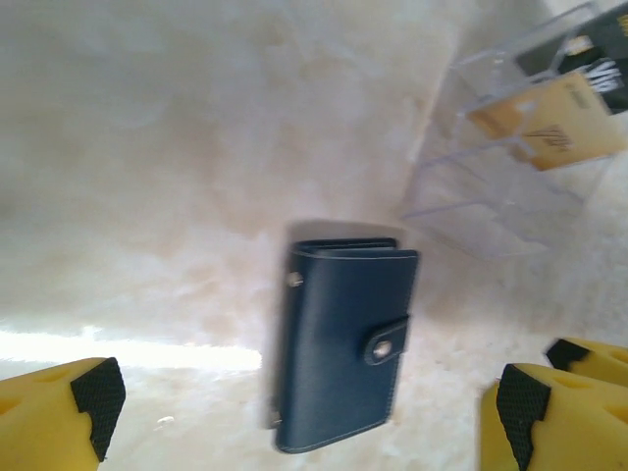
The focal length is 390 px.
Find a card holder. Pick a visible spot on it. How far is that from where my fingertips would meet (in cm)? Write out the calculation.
Where the fingertips would meet: pixel (310, 379), depth ~ 9.4 cm
Card holder: pixel (343, 343), depth ~ 19.3 cm
Ahead = object depth - fingertip depth = 19.3 - 9.4 = 9.9 cm
Right of the fingertips ~ 1.7 cm
Down from the fingertips ~ 1.8 cm
Distance = sqrt(ahead**2 + right**2 + down**2) = sqrt(9.9**2 + 1.7**2 + 1.8**2) = 10.2 cm
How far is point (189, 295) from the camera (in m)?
0.162
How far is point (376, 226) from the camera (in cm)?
21.5
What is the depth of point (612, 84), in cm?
21.4
